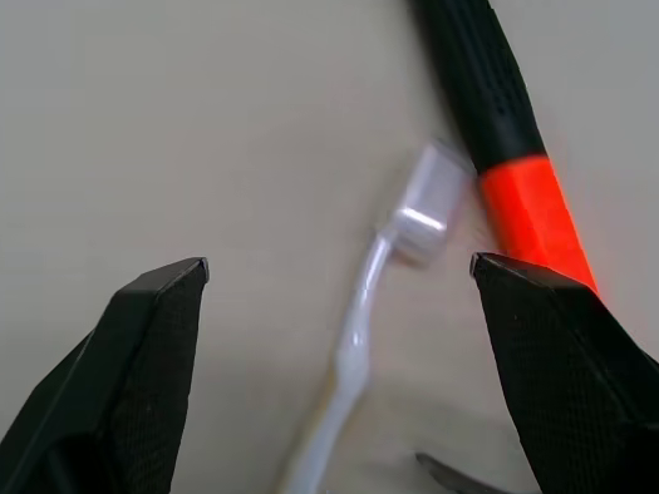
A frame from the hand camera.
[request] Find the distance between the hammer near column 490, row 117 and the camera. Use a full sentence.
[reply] The depth of the hammer near column 490, row 117 is 12.4 cm.
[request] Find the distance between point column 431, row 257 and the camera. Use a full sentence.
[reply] The depth of point column 431, row 257 is 12.7 cm.
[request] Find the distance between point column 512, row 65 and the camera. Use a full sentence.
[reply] The depth of point column 512, row 65 is 12.7 cm.
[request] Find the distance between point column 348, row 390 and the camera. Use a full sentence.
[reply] The depth of point column 348, row 390 is 11.7 cm.
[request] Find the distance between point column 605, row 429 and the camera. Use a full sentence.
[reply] The depth of point column 605, row 429 is 6.2 cm.
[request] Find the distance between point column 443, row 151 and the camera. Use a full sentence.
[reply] The depth of point column 443, row 151 is 13.1 cm.
